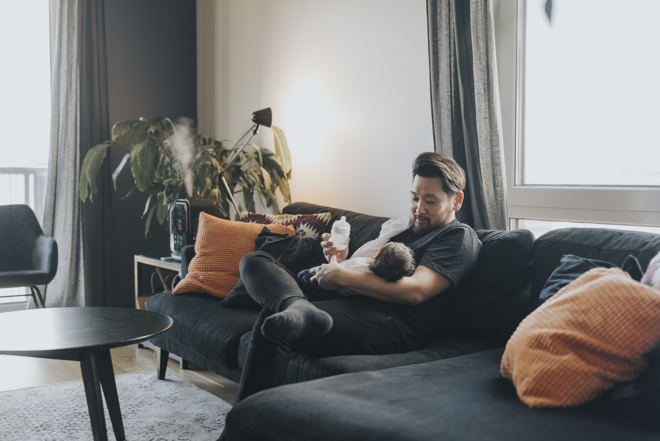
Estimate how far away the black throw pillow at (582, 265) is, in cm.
148.0
